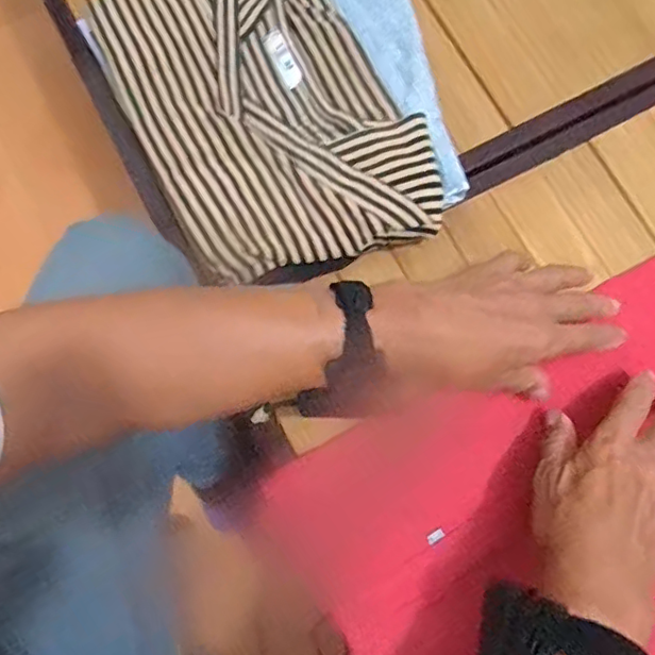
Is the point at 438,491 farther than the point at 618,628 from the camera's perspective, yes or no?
Yes

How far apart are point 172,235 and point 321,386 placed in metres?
0.225

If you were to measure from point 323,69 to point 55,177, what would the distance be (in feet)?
2.056

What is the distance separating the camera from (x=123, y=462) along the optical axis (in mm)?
476

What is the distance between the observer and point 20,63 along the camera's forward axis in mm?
1050

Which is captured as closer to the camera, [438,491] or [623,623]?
[623,623]

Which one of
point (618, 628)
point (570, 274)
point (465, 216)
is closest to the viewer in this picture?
point (618, 628)

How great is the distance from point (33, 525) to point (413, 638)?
0.284 meters

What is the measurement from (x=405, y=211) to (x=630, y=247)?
0.201m

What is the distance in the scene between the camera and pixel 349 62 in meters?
0.549

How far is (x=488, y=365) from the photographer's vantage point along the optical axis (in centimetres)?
39.2

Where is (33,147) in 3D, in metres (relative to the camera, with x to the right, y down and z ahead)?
(-0.473, -0.288, 1.011)

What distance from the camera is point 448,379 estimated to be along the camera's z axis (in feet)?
1.258

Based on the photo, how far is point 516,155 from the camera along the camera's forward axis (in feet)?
1.810

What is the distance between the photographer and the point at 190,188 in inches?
20.01

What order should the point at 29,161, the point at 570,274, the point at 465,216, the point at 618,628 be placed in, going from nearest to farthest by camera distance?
the point at 618,628 → the point at 570,274 → the point at 465,216 → the point at 29,161

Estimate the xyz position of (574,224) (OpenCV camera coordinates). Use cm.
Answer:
(21.5, -8.8, 54.1)

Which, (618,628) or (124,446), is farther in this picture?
(124,446)

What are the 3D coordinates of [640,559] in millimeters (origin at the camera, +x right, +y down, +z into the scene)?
(186, 138, 357)

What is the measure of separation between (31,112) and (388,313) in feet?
2.945

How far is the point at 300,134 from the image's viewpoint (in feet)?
1.723

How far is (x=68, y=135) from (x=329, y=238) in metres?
0.696

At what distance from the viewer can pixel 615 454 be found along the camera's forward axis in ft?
1.298
